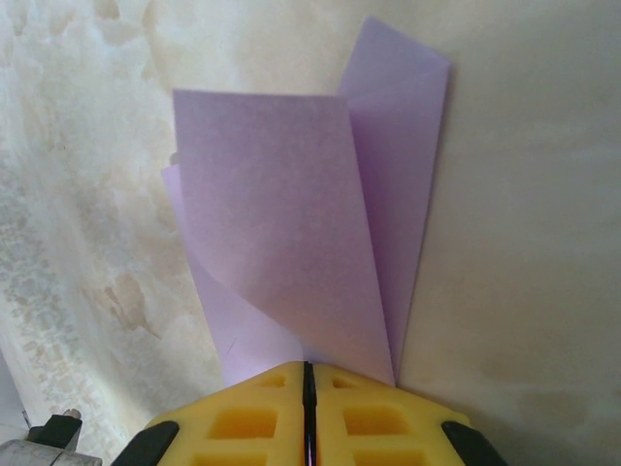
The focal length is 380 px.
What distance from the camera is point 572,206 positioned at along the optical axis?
4.9 cm

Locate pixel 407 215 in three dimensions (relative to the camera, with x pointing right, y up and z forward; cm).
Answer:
(1.6, 0.4, 6.4)

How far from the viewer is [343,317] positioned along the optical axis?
3.10 inches

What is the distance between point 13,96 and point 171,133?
13.4cm

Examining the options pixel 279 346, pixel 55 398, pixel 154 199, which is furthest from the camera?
pixel 55 398

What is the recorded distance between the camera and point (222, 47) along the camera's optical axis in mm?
81

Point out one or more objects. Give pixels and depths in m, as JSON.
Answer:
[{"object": "paper plane", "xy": [292, 252], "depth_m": 0.078}]

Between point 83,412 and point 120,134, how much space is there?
26.7 cm

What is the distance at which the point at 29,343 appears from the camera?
1.182 ft

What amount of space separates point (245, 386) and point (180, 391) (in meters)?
0.091

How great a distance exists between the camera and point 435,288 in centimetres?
6.5

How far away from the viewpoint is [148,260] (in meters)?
0.135

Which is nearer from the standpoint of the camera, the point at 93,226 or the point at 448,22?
the point at 448,22

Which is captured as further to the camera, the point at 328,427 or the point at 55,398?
the point at 55,398

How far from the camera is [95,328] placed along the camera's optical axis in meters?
0.203

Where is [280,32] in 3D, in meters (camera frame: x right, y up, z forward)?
(-0.005, 0.038, 0.070)

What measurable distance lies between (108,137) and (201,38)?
0.063 metres

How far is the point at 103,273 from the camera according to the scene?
0.170m
